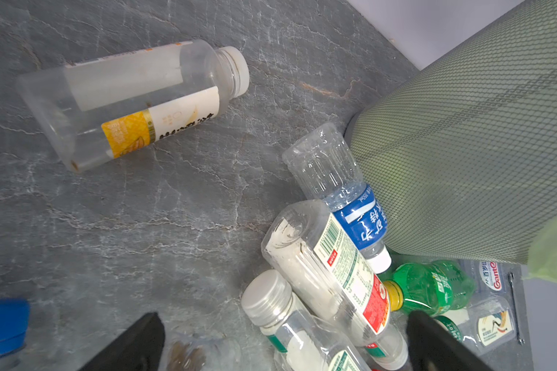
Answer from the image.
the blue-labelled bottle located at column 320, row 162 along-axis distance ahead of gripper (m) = 0.159
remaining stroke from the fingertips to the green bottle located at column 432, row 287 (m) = 0.149
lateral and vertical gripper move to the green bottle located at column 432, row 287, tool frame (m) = right 0.183; down 0.143
